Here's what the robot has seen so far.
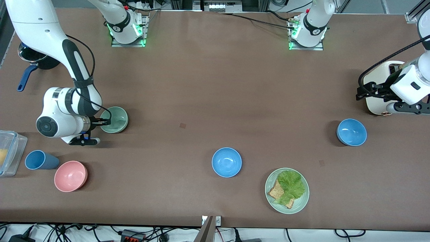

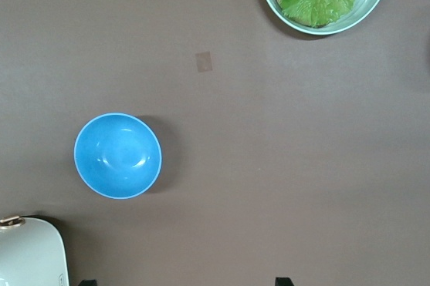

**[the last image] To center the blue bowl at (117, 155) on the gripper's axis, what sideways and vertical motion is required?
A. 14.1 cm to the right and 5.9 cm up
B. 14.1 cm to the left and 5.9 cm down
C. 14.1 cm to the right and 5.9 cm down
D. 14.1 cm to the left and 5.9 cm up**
D. 14.1 cm to the left and 5.9 cm up

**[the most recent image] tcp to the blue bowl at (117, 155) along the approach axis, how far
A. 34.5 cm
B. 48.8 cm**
A. 34.5 cm

